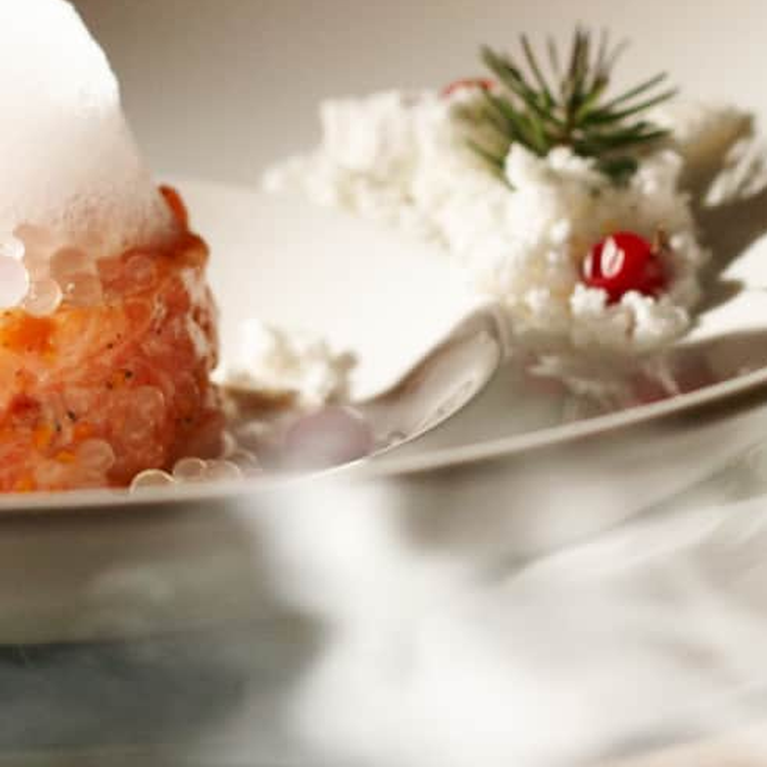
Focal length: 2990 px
The camera is separated from the red berry near (624, 266) by 33.5 cm.
